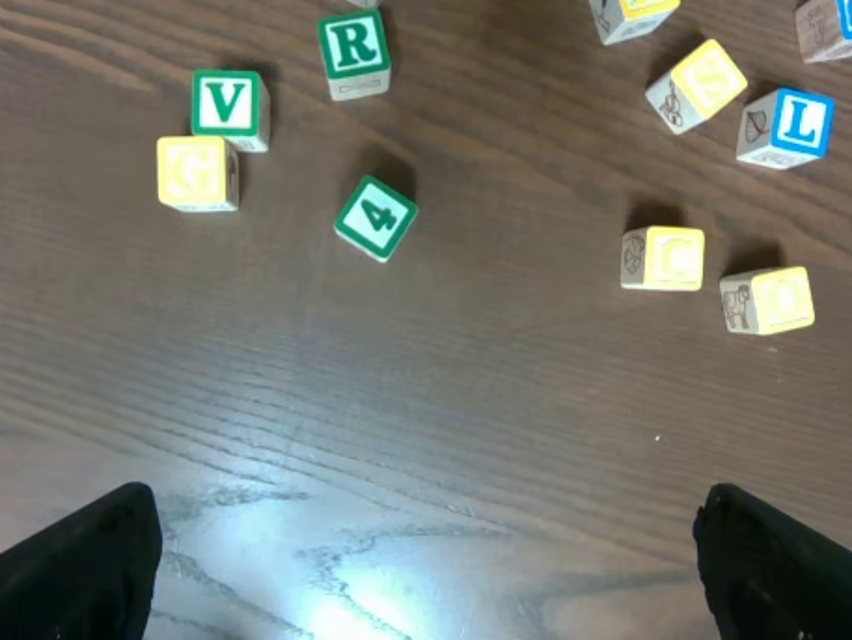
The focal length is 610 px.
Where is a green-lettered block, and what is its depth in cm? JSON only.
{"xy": [375, 219], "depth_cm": 28.2}
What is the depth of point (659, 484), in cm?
32.7
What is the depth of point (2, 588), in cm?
6.5
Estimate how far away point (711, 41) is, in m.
0.294
